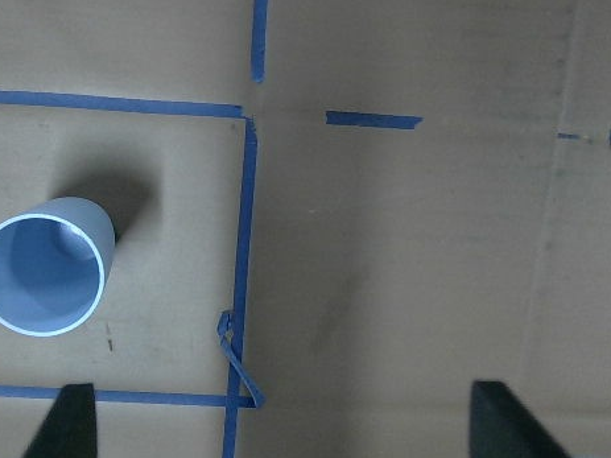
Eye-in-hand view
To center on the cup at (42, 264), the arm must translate left.
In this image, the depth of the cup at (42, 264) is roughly 0.452m.
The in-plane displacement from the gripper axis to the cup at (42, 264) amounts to 0.158m to the left and 0.044m down.
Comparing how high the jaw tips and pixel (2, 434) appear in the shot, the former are higher.
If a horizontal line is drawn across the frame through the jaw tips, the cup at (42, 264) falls above it.
